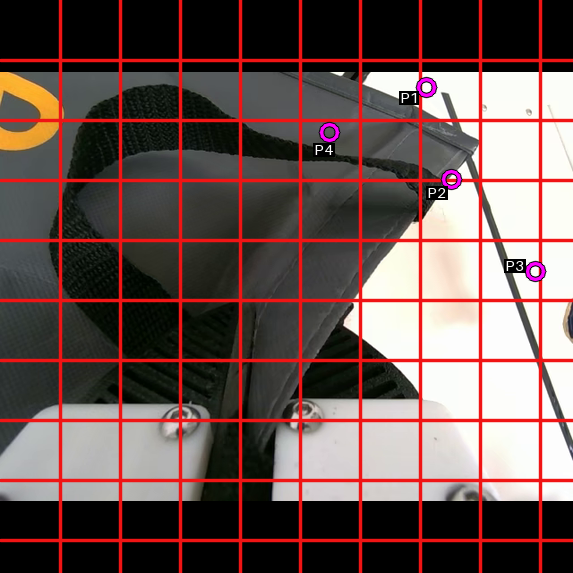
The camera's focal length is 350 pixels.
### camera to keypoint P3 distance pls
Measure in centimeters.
52.7 centimeters.

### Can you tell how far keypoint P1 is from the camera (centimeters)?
51.3 centimeters.

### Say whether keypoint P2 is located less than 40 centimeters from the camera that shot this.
No.

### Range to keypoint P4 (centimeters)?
25.9 centimeters.

